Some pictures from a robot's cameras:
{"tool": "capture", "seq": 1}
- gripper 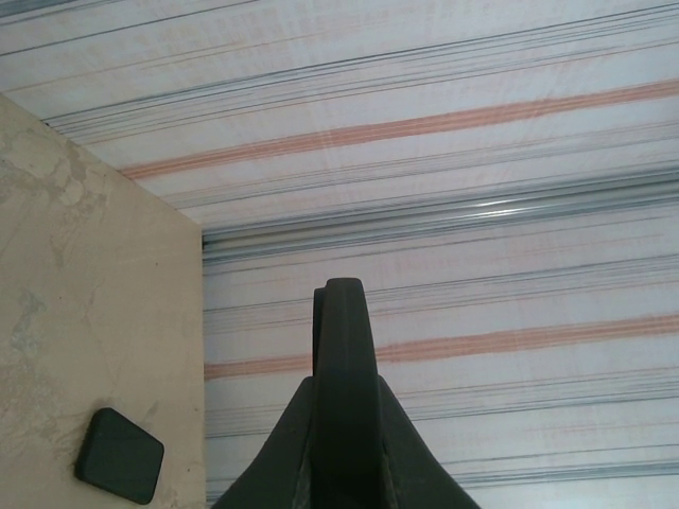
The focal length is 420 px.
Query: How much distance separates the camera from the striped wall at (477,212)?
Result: 795 mm
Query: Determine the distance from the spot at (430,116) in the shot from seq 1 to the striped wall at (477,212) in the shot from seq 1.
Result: 340 mm
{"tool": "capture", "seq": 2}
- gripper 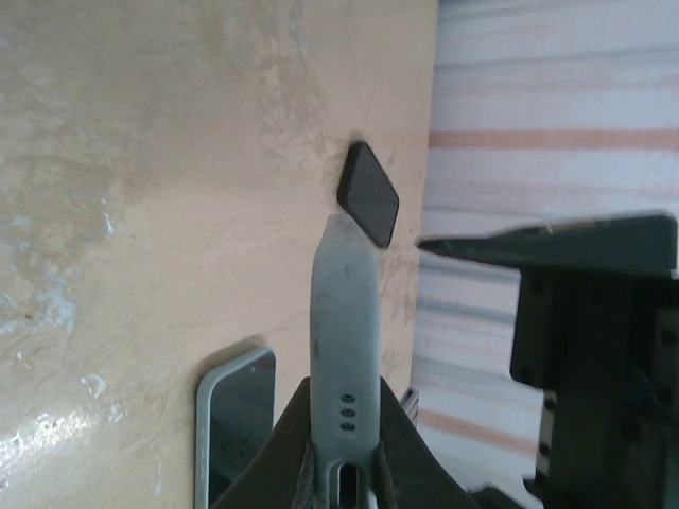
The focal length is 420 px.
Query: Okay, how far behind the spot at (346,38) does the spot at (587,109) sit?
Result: 225 mm
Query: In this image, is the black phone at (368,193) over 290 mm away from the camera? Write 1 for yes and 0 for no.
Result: 1
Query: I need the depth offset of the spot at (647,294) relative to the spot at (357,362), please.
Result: 87 mm
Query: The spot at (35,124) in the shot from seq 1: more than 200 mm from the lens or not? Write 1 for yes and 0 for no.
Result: 1
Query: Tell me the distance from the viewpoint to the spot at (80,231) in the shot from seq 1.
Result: 472 mm
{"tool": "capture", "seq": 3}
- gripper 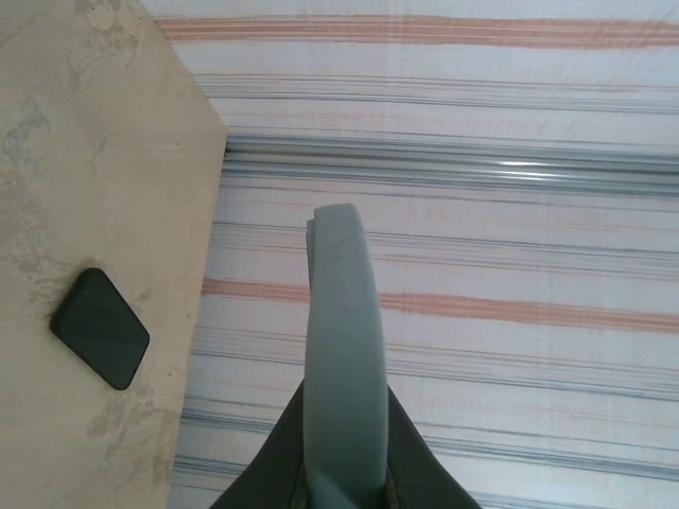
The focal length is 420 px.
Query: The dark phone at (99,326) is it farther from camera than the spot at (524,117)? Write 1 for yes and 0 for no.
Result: 0
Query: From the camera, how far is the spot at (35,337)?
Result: 350 mm
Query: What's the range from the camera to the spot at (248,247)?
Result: 757 mm
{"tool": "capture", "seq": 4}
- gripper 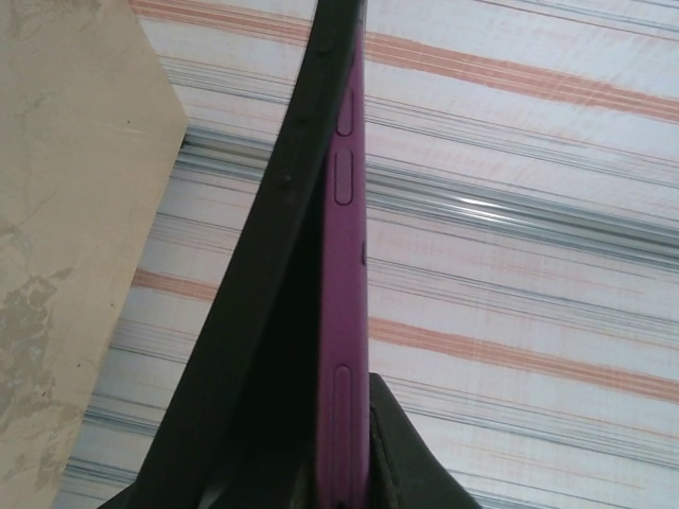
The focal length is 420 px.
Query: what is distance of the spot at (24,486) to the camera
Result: 481 mm
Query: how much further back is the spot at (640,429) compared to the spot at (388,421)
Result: 606 mm
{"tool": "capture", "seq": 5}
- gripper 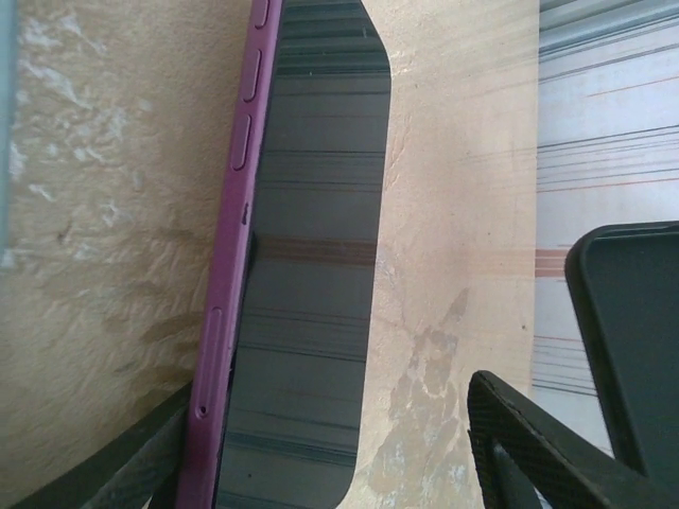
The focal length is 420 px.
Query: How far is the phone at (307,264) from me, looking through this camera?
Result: 117 mm
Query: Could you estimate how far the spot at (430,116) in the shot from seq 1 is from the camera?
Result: 508 mm
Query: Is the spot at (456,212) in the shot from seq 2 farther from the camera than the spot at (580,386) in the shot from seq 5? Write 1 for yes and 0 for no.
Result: 1
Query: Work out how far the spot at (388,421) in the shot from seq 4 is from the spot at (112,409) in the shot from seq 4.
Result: 709 mm
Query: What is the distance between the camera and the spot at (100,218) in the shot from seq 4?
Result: 518 mm
